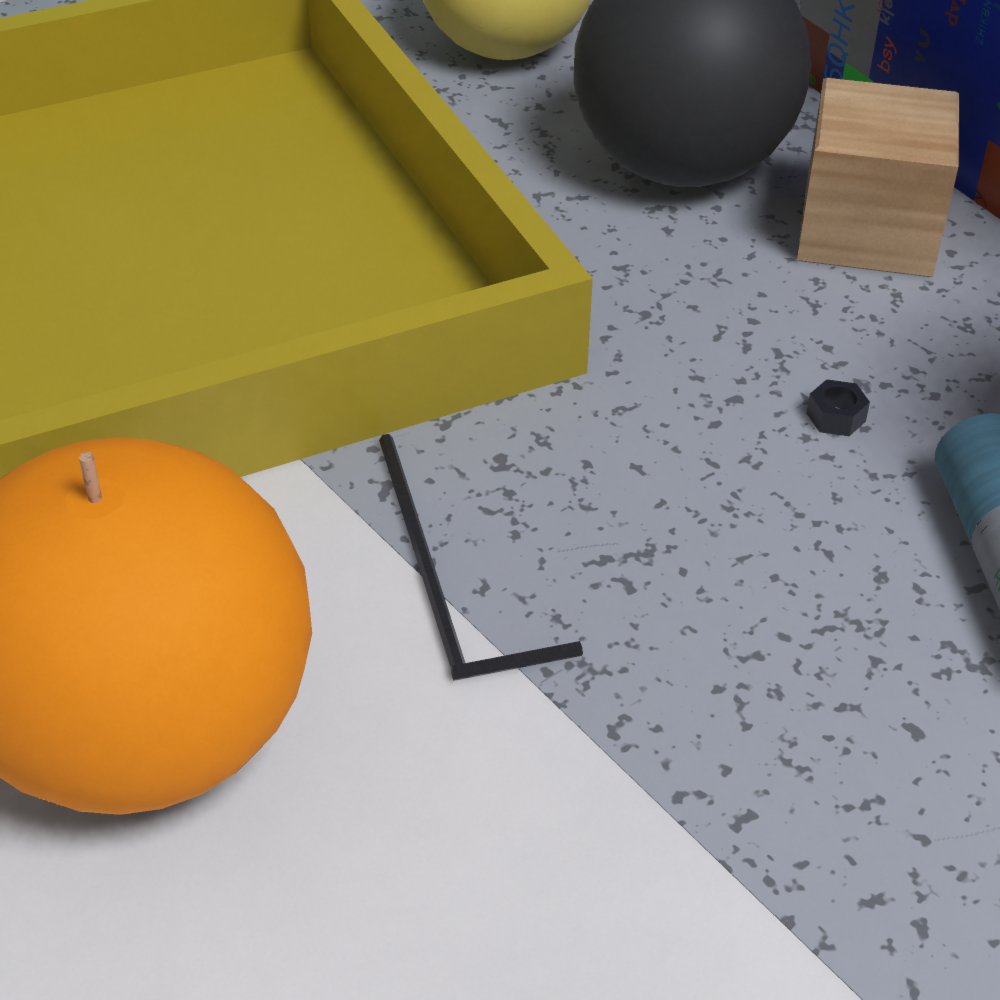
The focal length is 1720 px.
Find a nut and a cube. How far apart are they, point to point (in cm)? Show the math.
Nut: at (837, 399), depth ≈ 42.9 cm
Cube: at (880, 177), depth ≈ 45.1 cm
Difference in the image plane ≈ 6.2 cm
Depth difference = 45.1 - 42.9 = 2.2 cm
Total distance = √(difference in the image plane² + depth difference²) = √(6.2² + 2.2²) = 6.6 cm
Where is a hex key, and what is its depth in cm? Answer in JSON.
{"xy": [439, 598], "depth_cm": 37.9}
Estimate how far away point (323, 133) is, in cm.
51.4
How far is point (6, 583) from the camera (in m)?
0.301
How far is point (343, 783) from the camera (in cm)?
34.7
